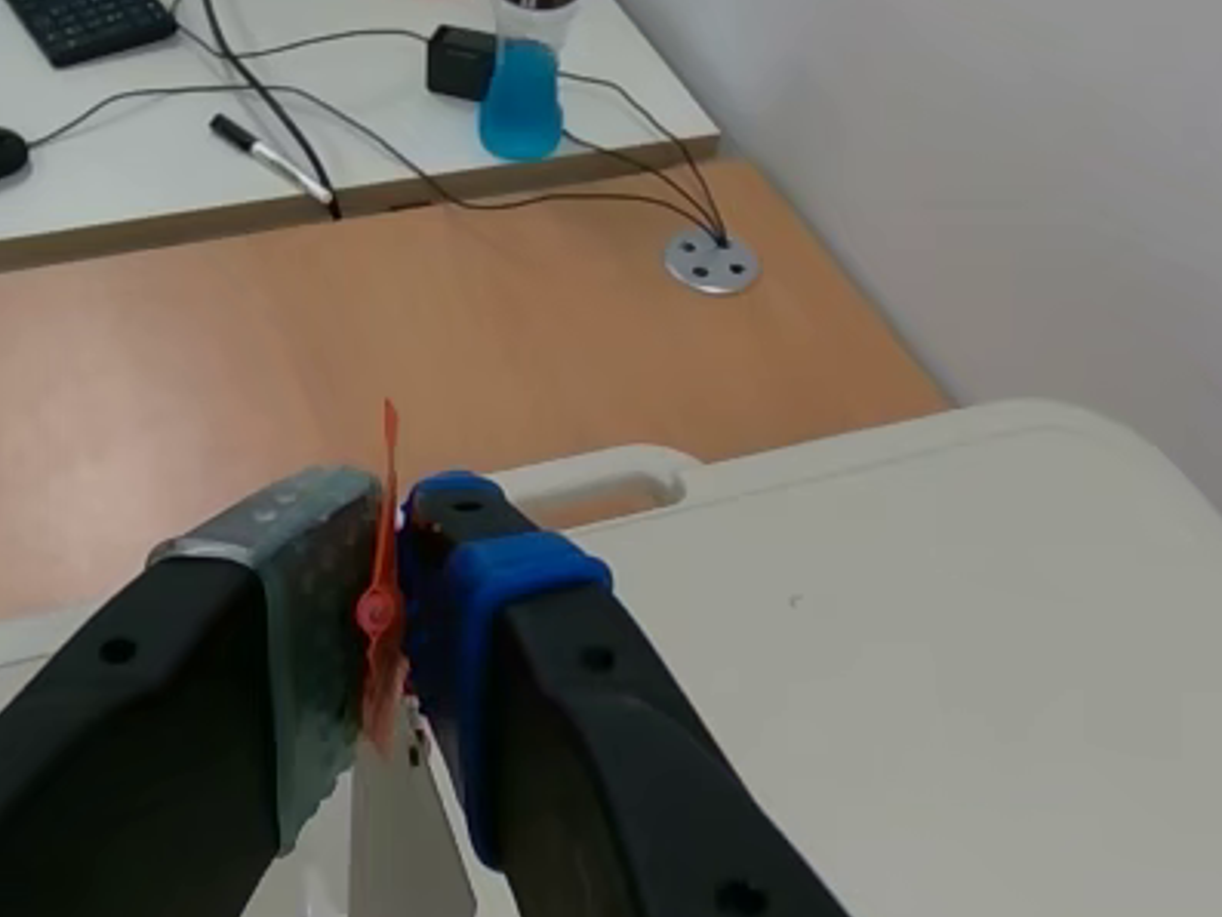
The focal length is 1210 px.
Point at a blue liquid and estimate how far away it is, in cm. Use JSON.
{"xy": [524, 103], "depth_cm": 95.7}
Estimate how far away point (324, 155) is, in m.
0.951
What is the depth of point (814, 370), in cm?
86.2
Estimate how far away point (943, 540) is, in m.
0.495
